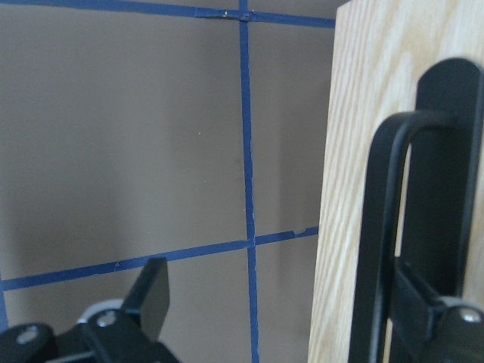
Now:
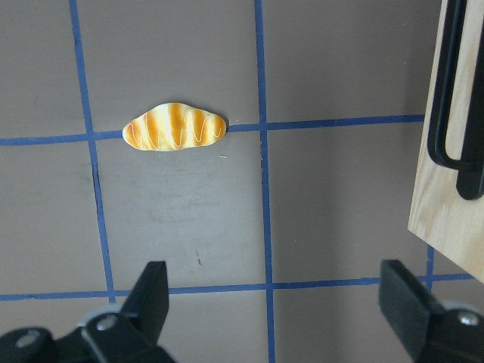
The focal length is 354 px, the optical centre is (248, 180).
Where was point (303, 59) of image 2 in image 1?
[56, 181]
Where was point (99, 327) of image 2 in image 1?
on the gripper
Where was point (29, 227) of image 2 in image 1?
out of view
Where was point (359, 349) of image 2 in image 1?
out of view
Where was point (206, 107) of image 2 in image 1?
out of view
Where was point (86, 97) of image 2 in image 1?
out of view
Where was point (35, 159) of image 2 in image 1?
out of view
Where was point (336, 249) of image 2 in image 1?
out of view
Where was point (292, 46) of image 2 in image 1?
[35, 163]
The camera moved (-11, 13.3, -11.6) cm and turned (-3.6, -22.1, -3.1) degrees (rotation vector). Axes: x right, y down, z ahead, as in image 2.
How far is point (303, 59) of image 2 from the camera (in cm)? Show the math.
In image 1: (56, 181)
Lens distortion: small
Corrected for the turn = (56, 181) rotated by (3.6, 22.1, 3.1) degrees = (209, 154)
Parallax in y = 154 - 59 = 95 px
Pixels from centre = 154 - 180 = -26 px
Depth = (focal length × move down - pixels from centre × move ahead) / parallax = (354 × 13.3 - (-26) × (-11.6)) / 95 = (4708.2 - 301.6) / 95 = 4406.6 / 95 = 46.4 cm
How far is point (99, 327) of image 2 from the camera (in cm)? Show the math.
In image 1: it moves with the camera, so can't triangulate
Depth ≈ 9.5 cm
